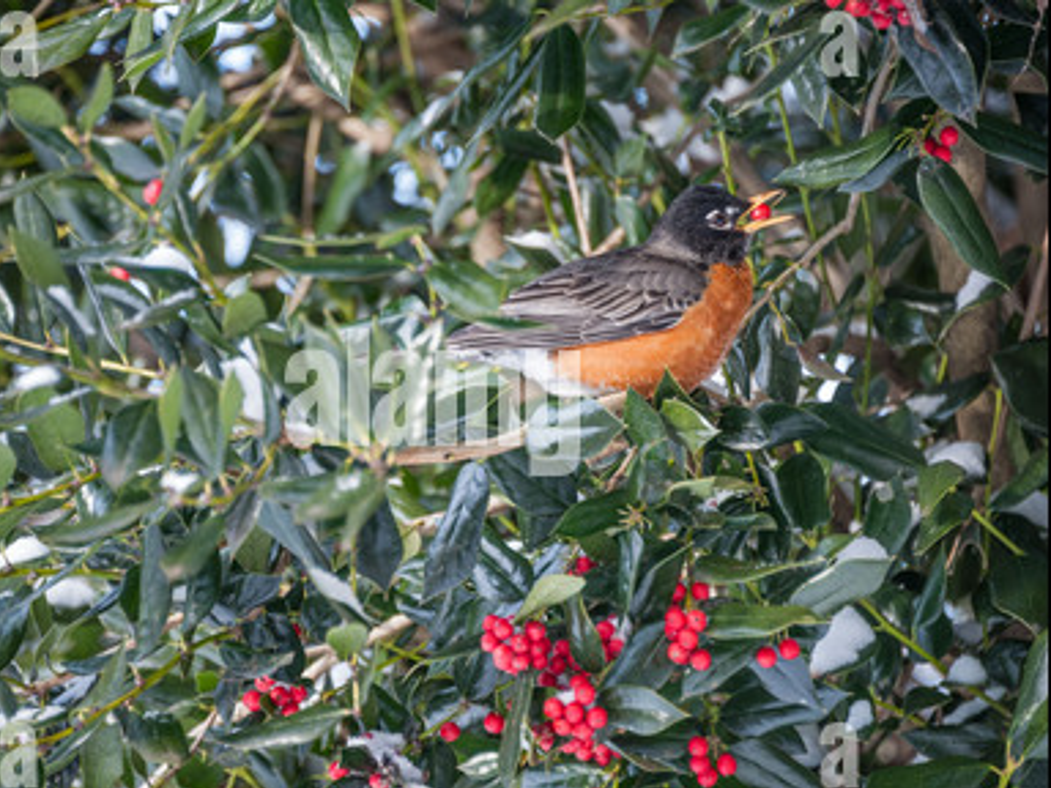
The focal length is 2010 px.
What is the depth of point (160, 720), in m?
1.062
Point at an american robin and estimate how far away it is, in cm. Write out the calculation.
Location: (636, 305)
Opposite edges: (461, 357), (789, 217)
Size in pixels = √((789 − 461)² + (357 − 217)²) = 357 px
Physical size ≈ 21.1 cm
Depth = focal length × physical size / size in pixels = 2010 × 21.1 / 357 = 118.8 cm
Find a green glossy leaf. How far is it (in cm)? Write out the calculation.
Location: (458, 534)
Opposite edges: (433, 597), (480, 466)
Size in pixels = √((480 − 433)² + (597 − 466)²) = 139 px
Physical size ≈ 6.9 cm
Depth = focal length × physical size / size in pixels = 2010 × 6.9 / 139 = 99.8 cm
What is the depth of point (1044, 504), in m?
1.129
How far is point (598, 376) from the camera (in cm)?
118.7
